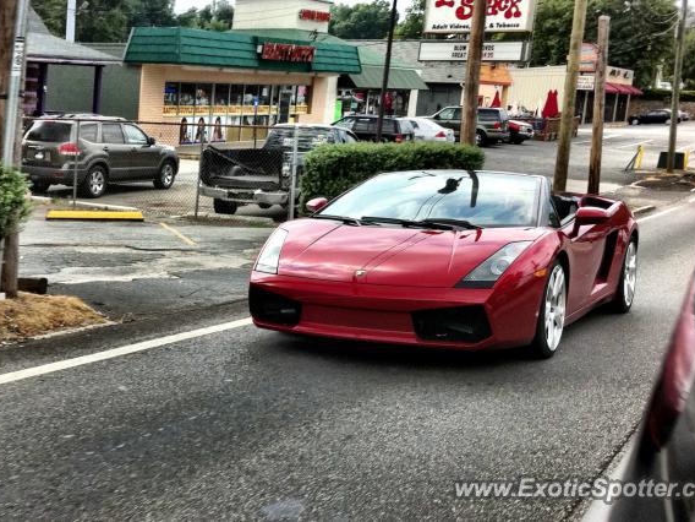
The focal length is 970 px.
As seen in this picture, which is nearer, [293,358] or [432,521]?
[432,521]

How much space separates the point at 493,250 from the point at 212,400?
2126 mm

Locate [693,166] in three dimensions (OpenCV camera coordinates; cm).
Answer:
(1447, -397, 4042)

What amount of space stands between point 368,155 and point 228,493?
435 inches

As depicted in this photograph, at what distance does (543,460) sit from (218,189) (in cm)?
1289

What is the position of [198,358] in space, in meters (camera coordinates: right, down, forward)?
(-0.97, 0.63, 6.31)

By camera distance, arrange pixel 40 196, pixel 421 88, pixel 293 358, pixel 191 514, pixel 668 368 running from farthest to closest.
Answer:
pixel 421 88 → pixel 40 196 → pixel 293 358 → pixel 191 514 → pixel 668 368

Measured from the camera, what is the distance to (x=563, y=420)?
17.2 ft

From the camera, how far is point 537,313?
20.9 feet

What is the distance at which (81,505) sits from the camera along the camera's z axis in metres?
3.80

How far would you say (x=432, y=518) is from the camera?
12.5ft

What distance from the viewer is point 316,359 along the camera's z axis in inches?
252

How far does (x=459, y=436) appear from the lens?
4.88 m

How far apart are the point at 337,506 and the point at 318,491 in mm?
170

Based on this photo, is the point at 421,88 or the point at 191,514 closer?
the point at 191,514

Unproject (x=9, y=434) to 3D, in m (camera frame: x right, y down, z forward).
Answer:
(-1.61, 0.82, 4.62)

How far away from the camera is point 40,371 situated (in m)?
5.74

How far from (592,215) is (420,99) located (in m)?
52.5

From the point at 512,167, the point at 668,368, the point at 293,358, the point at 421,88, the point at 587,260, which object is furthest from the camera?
the point at 421,88

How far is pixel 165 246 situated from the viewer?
12603mm

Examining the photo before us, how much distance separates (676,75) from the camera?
35224 mm

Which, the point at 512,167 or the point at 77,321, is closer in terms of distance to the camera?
the point at 77,321

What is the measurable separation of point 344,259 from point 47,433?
235cm
